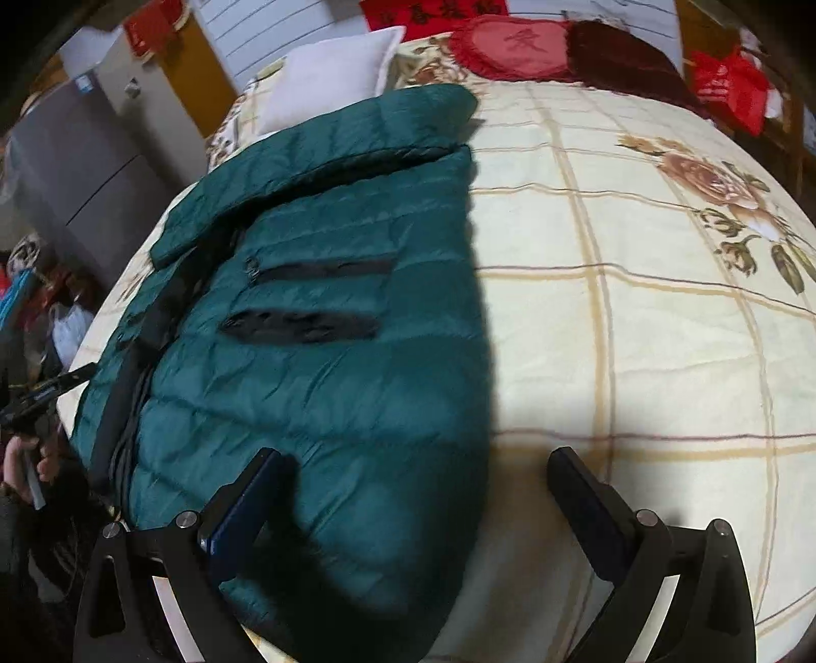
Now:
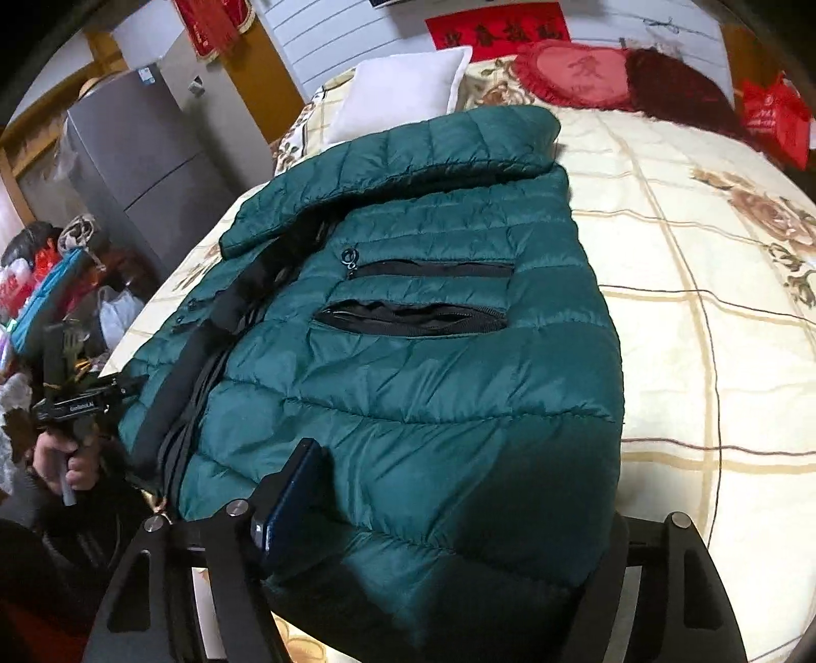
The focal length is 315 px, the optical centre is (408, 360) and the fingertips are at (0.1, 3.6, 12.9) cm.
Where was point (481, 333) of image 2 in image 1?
[352, 342]
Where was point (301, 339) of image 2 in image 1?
[206, 353]
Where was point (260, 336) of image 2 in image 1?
[178, 351]
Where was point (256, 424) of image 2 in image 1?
[175, 436]
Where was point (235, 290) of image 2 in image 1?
[158, 306]
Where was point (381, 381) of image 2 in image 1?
[265, 393]
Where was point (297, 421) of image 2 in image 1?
[201, 432]
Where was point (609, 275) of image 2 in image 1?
[500, 255]
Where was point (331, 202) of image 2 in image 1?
[240, 208]
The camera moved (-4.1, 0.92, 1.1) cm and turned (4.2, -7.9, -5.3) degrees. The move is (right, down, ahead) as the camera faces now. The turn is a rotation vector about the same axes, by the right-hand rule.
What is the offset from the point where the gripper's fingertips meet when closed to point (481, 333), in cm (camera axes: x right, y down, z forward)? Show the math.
Same point in image 1: (352, 342)
Lens distortion: small
Without the rotation = (352, 342) rotated by (-4.2, 7.9, 5.3) degrees = (397, 362)
Shift in x = 397 - 481 = -84 px
Pixels from centre = 397 - 408 = -11 px
Depth = (focal length · move right - pixels from centre · move ahead) / shift = (315 · (-4.1) - (-11) · 1.1) / (-84) = (-1291.5 - (-12.1)) / (-84) = -1279.4 / (-84) = 15.2 cm
Right of the camera = (x - centre x) · depth / focal length = (481 - 408) · 15.2 / 315 = 3.5 cm
Down from the camera = (y - centre y) · depth / focal length = (333 - 360) · 15.2 / 315 = -1.3 cm
From the fingertips = (right, down, depth) - fingertips = (3.5, -1.3, 15.2) - (0.1, 3.6, 12.9) = (3.4, -4.9, 2.3) cm
Between the fingers? no
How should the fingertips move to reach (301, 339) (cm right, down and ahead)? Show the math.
Same point in image 1: (206, 353)
Lens distortion: too large to triangulate
Depth by eye ≈ 16.6 cm
Right of the camera ≈ -5.9 cm
Down from the camera ≈ -1.1 cm
From the fingertips = (right, down, depth) - fingertips = (-5.9, -1.1, 16.6) - (0.1, 3.6, 12.9) = (-6.0, -4.7, 3.7) cm
Between the fingers? no
